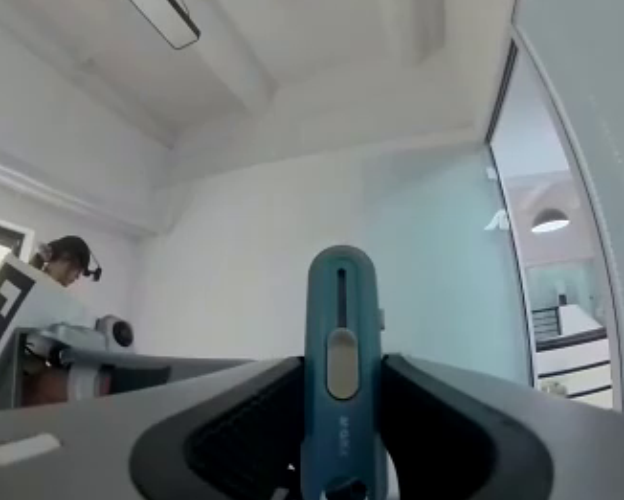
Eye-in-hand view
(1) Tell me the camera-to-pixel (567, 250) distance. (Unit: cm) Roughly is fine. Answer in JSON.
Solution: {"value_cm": 279}
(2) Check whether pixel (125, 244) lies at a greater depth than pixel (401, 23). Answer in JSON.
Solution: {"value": true}
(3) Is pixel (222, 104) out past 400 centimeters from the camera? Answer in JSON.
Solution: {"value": false}
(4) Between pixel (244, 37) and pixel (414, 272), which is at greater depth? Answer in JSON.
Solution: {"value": "pixel (244, 37)"}
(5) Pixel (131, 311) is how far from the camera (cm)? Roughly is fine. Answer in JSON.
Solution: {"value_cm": 260}
